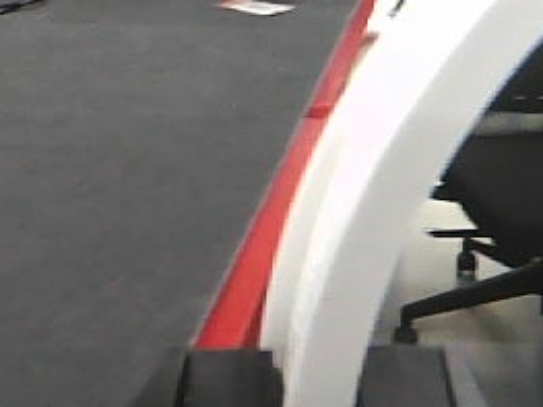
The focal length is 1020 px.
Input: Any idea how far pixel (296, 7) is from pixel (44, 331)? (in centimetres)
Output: Estimated: 113.7 centimetres.
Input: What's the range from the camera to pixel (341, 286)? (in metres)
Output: That's 0.098 metres.
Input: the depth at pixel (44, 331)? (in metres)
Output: 0.749 metres from the camera.
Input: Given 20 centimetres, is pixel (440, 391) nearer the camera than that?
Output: yes
